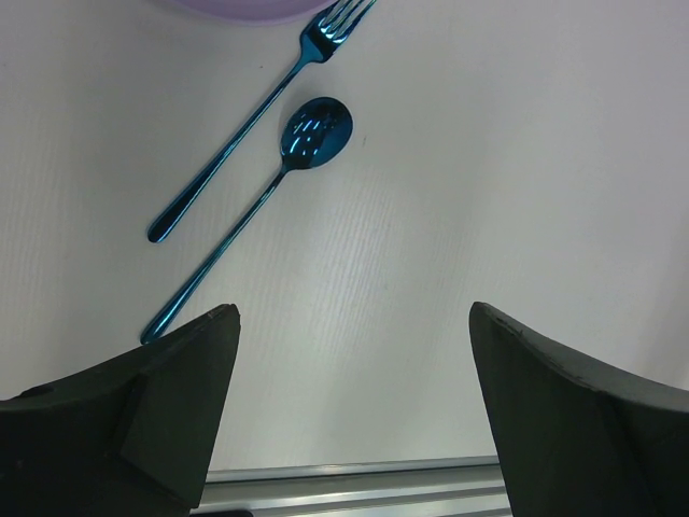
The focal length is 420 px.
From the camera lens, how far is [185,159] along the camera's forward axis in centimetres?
26.6

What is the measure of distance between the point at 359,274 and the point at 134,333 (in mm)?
164

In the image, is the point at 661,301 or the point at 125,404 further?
the point at 661,301

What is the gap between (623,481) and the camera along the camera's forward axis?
0.065m

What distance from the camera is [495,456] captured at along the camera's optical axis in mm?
442

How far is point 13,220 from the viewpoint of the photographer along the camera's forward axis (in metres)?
0.241

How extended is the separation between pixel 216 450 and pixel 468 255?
0.258 m

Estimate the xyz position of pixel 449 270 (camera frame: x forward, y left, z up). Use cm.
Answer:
(35.9, -8.5, -1.0)

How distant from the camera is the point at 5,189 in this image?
0.236m

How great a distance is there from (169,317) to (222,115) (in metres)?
0.139

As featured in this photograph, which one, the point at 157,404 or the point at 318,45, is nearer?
the point at 157,404

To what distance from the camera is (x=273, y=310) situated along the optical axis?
1.023 feet

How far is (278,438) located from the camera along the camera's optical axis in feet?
1.117

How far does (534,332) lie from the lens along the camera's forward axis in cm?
10.8

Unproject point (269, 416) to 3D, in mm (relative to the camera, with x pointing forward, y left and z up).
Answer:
(333, 64, -125)

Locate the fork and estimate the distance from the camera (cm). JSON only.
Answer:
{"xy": [255, 112], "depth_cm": 27.2}

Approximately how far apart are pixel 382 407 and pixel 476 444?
5.03 inches

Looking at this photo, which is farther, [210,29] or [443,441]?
[443,441]
